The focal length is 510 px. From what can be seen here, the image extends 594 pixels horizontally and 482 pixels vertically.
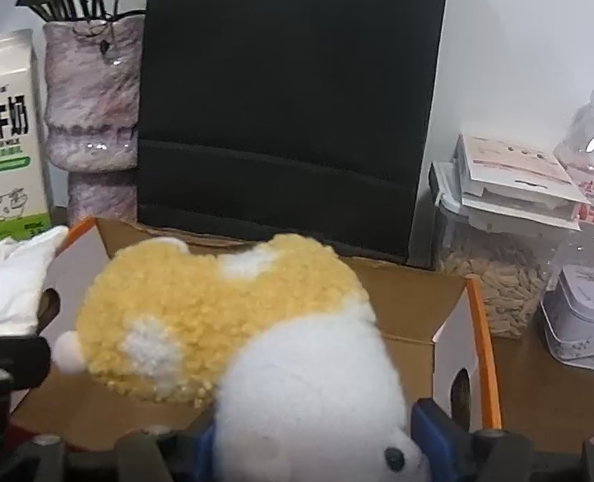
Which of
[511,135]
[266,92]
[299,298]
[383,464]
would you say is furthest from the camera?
[511,135]

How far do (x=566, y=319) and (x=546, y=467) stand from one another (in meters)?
0.358

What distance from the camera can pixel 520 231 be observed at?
0.364 meters

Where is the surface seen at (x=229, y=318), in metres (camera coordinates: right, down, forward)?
(-0.018, 0.021, 0.138)

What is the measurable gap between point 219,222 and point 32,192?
0.200m

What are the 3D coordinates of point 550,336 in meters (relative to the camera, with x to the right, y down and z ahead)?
(0.227, 0.083, 0.412)

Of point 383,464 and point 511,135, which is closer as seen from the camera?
point 383,464

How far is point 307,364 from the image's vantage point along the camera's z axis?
119 mm

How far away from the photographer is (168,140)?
0.441m

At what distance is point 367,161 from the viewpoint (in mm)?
393

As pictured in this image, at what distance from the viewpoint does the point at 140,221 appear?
1.568ft

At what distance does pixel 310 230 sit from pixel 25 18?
18.40 inches

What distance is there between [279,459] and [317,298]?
5.0 cm

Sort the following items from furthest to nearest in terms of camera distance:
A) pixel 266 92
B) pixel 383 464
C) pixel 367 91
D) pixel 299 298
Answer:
pixel 266 92
pixel 367 91
pixel 299 298
pixel 383 464

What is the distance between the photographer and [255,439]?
0.345ft

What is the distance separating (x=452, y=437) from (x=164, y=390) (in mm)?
85

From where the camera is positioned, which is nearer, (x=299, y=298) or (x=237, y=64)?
(x=299, y=298)

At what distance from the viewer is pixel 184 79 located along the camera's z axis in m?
0.416

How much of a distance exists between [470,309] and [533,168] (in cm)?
13.7

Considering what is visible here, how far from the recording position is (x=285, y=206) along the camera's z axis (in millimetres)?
435

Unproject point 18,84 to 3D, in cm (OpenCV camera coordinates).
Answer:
(-26.1, -15.2, 41.4)

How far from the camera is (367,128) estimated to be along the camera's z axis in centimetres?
38.3

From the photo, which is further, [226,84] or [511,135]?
[511,135]
